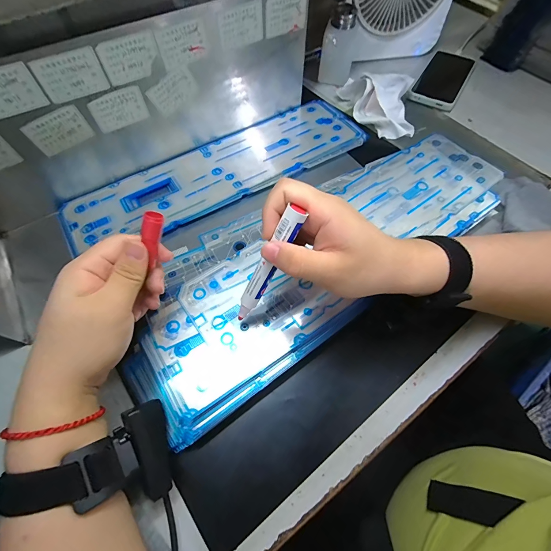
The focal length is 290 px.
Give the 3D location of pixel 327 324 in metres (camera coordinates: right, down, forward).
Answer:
(0.051, 0.048, 0.285)

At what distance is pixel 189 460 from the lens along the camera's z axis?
261 millimetres

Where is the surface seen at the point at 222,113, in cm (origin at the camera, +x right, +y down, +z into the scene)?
(-7.8, -23.9, 43.4)

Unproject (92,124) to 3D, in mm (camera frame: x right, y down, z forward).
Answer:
(-212, -175, 341)

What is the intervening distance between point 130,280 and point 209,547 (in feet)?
0.730

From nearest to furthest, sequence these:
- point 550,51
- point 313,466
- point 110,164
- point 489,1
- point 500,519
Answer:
point 313,466 < point 500,519 < point 110,164 < point 550,51 < point 489,1

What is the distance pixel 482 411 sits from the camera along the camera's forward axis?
1.683 feet

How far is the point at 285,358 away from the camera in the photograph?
0.274m

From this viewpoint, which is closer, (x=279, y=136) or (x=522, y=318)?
(x=522, y=318)

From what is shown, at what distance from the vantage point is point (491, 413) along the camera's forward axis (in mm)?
516

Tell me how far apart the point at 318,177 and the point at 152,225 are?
277 mm

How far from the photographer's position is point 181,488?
0.255 m

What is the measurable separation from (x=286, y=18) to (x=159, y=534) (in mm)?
561

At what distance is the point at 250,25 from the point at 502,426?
0.707 metres

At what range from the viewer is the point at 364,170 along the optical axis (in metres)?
0.380

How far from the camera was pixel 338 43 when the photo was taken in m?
0.504

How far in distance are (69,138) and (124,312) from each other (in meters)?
0.263

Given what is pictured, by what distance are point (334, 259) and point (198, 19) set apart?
12.50 inches

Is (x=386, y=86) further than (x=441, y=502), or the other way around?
(x=386, y=86)

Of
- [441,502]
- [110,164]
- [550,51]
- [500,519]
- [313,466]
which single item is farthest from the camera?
[550,51]

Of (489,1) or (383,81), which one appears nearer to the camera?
(383,81)

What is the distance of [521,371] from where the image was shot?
0.910m

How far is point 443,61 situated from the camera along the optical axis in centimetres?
58.4
